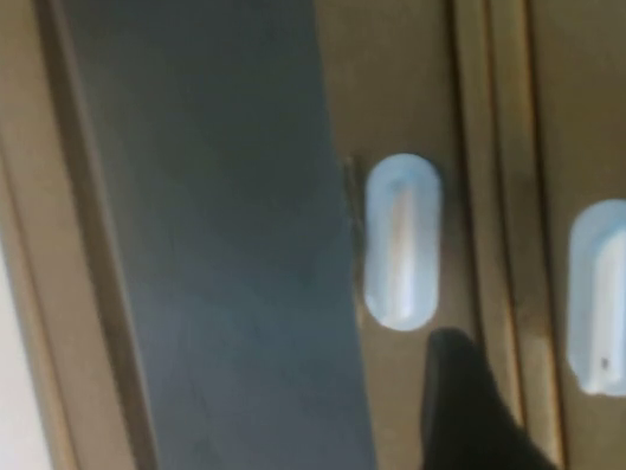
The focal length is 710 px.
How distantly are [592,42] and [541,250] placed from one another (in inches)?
1.44

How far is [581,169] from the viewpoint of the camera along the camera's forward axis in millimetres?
126

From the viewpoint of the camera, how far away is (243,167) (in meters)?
0.17

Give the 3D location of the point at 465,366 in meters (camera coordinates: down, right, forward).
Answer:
(0.018, 0.021, 0.099)

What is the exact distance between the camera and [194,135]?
0.17 meters

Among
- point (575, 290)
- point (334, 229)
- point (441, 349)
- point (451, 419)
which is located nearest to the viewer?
point (451, 419)

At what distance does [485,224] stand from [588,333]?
27 mm

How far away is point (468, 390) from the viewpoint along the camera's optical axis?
92 millimetres

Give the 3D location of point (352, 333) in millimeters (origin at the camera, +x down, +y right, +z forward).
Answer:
(22, 9, 160)

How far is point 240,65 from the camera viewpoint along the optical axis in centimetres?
15.9

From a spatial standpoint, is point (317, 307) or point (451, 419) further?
point (317, 307)

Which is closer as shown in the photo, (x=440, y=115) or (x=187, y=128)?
(x=440, y=115)

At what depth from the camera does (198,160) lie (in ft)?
0.56

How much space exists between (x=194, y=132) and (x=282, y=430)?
77 mm

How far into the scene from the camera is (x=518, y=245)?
0.13 metres

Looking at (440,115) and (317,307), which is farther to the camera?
(317,307)

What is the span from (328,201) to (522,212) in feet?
0.14

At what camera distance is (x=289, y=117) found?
0.16 meters

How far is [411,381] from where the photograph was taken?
155 mm

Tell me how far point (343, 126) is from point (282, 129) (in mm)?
16

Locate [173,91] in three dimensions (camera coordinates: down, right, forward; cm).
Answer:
(-3.4, -3.3, 16.8)

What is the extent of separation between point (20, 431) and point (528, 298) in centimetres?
15.8

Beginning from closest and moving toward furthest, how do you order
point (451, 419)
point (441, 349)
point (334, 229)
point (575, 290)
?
1. point (451, 419)
2. point (441, 349)
3. point (575, 290)
4. point (334, 229)
